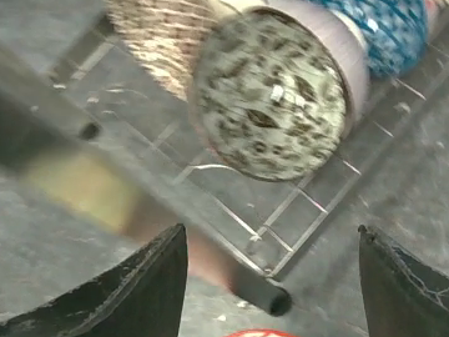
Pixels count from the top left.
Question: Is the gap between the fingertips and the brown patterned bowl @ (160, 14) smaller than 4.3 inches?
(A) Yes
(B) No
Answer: B

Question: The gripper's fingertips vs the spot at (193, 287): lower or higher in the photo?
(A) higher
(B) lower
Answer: A

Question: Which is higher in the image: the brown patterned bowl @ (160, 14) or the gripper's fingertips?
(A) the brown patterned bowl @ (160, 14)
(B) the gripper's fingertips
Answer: A

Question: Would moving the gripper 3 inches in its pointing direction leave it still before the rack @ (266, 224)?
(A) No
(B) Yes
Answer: B

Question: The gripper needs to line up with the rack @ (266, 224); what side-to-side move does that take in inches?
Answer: left: 0.3 inches

